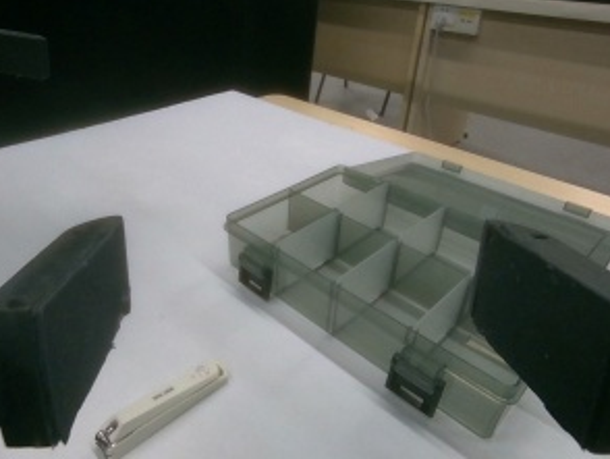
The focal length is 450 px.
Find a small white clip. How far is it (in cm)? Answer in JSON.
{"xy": [154, 412], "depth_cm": 21.8}
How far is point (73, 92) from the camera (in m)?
0.86
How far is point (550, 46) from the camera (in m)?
1.33
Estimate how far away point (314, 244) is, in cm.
31.0
